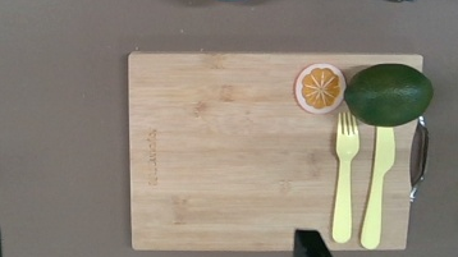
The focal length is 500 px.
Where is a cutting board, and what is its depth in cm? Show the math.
Position in the image: (234, 168)
Opposite edges: (275, 54), (275, 249)
Size in the image = 249 - 54 = 195 px
Actual size ≈ 23.9 cm
Depth = focal length × actual size / size in the image = 500 × 23.9 / 195 = 61.3 cm
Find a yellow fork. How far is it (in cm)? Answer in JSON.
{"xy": [348, 145], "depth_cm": 56.1}
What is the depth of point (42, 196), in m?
0.60
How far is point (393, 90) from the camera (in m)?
0.50
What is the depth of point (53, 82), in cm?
57.5
